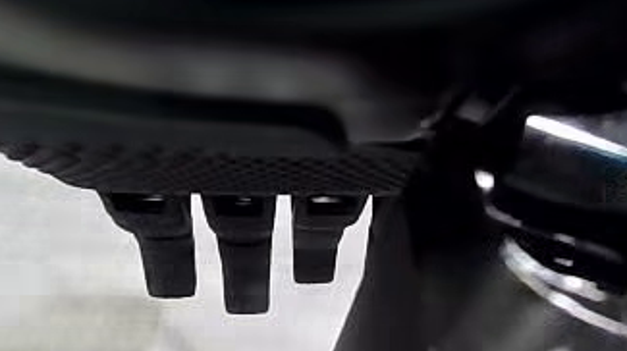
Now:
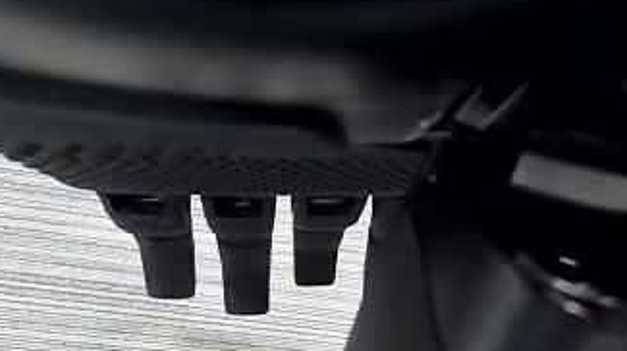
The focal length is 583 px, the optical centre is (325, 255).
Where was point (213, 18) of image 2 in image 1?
on the gripper
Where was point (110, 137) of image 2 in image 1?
on the gripper
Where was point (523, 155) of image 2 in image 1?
on the gripper
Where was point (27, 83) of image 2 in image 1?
on the gripper
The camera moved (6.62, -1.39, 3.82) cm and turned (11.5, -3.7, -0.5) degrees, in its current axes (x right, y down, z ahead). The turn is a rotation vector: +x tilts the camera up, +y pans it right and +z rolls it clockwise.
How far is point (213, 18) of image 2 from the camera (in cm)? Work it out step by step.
In image 1: it moves with the camera, so can't triangulate
Depth: about 5.4 cm
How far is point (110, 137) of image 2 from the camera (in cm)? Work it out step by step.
In image 1: it moves with the camera, so can't triangulate
Depth: about 6.6 cm
